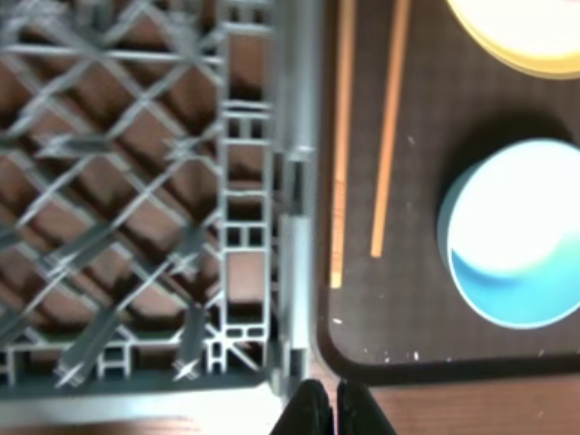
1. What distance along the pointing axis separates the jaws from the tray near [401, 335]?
Approximately 8.4 inches
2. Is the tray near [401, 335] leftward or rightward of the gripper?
Right
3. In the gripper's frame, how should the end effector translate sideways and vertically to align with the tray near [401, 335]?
2.2 inches to the right, 5.9 inches down
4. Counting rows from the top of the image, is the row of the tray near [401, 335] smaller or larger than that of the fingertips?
Smaller
